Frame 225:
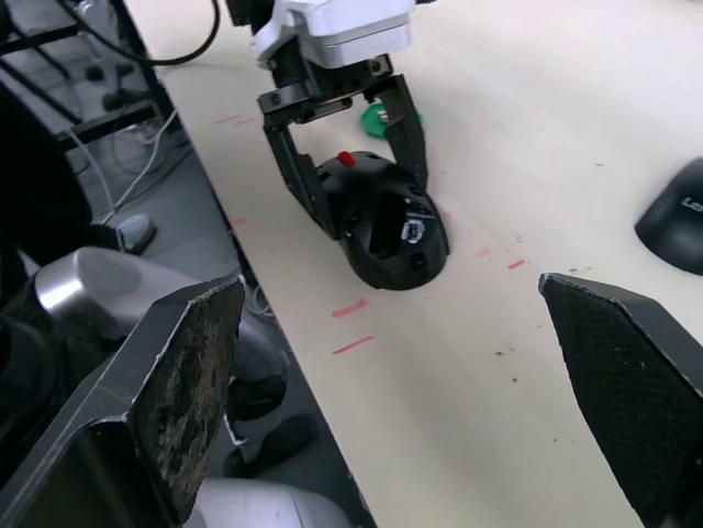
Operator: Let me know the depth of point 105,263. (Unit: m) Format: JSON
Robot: {"result_m": 0.408}
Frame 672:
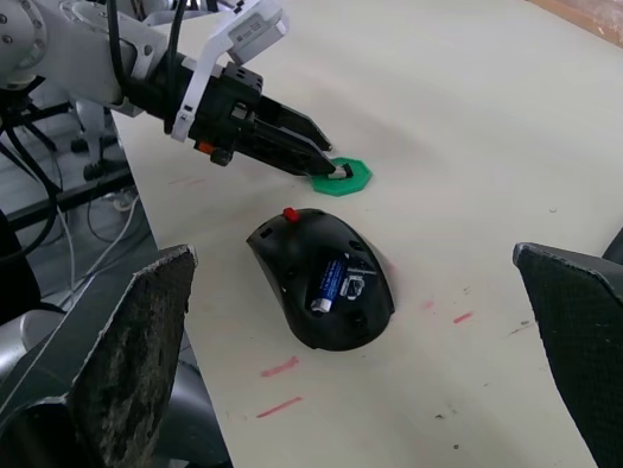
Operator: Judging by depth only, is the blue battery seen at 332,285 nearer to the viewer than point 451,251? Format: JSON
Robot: {"result": true}
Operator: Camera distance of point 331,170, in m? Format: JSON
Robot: {"result_m": 0.346}
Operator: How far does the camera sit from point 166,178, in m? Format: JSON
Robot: {"result_m": 0.381}
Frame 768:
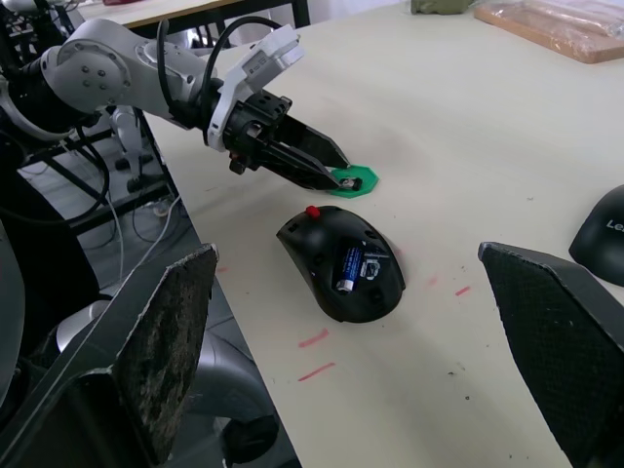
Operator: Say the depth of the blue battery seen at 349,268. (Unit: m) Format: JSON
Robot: {"result_m": 0.241}
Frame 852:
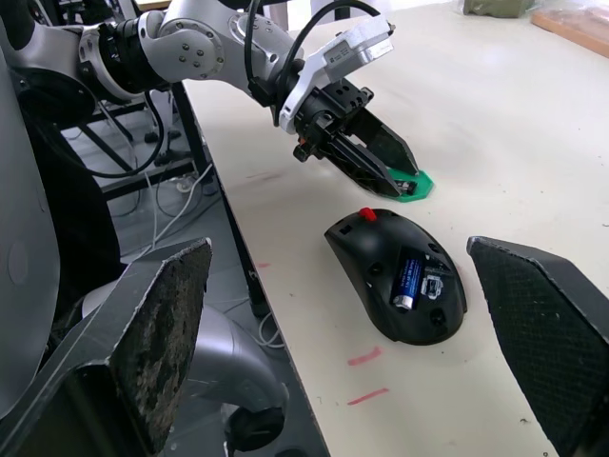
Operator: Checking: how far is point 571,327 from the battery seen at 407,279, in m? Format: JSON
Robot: {"result_m": 0.151}
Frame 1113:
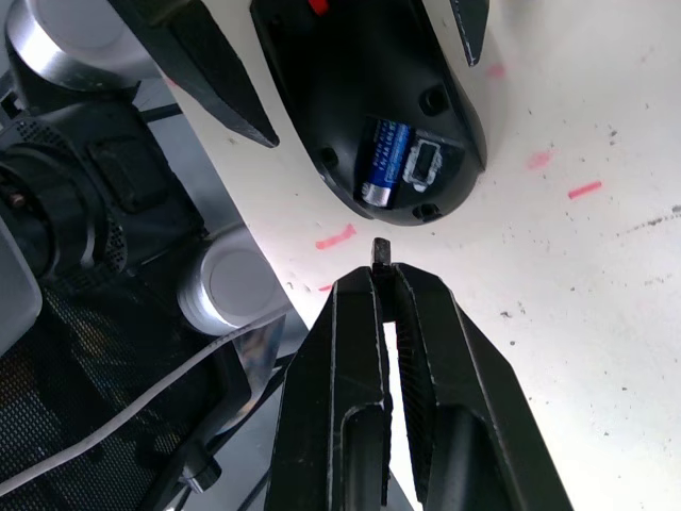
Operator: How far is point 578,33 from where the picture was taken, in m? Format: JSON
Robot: {"result_m": 0.131}
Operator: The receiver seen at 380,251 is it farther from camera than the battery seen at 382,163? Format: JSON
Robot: {"result": false}
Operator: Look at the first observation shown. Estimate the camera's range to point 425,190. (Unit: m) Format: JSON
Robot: {"result_m": 0.255}
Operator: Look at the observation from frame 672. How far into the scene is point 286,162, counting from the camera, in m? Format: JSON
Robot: {"result_m": 0.335}
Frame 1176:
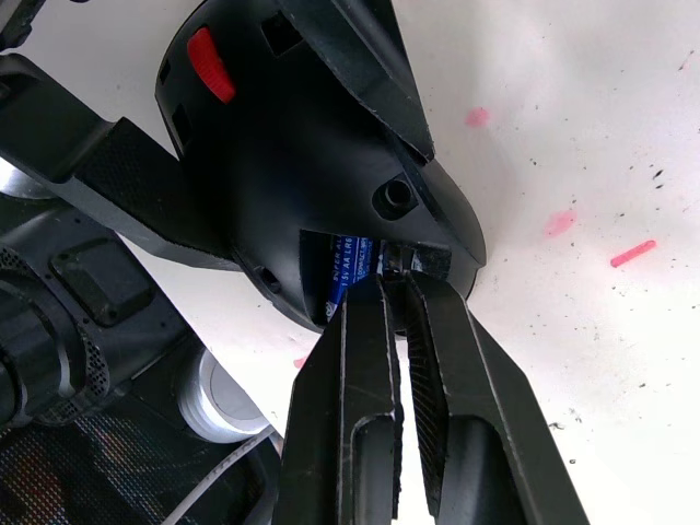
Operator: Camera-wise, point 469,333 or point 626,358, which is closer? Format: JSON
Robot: {"result": "point 469,333"}
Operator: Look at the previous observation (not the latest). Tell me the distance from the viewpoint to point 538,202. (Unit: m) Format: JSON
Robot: {"result_m": 0.153}
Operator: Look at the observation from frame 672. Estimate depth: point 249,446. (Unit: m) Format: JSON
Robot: {"result_m": 0.203}
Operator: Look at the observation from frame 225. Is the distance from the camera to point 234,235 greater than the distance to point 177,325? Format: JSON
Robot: {"result": true}
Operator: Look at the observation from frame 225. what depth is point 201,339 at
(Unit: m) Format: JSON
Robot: {"result_m": 0.075}
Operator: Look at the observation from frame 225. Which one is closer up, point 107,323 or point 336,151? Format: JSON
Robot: {"result": "point 336,151"}
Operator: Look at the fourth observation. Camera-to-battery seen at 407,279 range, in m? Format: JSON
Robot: {"result_m": 0.213}
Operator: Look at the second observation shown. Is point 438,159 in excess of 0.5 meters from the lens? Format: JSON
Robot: {"result": false}
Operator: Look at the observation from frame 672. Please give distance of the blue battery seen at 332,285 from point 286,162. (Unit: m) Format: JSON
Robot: {"result_m": 0.123}
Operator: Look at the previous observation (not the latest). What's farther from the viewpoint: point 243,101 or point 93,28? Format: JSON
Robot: {"result": "point 93,28"}
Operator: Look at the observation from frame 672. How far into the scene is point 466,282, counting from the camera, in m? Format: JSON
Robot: {"result_m": 0.262}
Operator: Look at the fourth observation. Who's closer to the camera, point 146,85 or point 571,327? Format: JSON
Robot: {"result": "point 571,327"}
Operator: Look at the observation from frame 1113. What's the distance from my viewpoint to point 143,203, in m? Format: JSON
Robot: {"result_m": 0.314}
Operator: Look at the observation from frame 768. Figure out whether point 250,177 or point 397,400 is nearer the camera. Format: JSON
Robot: {"result": "point 397,400"}
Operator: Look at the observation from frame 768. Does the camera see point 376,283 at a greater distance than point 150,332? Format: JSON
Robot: {"result": true}
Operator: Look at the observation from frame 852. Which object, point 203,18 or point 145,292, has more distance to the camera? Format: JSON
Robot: {"result": "point 203,18"}
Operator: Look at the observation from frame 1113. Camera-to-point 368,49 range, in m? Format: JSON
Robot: {"result_m": 0.128}
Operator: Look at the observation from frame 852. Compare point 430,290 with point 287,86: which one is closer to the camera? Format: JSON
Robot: {"result": "point 430,290"}
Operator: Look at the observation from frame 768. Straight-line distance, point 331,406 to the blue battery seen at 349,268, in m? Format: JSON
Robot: {"result_m": 0.082}
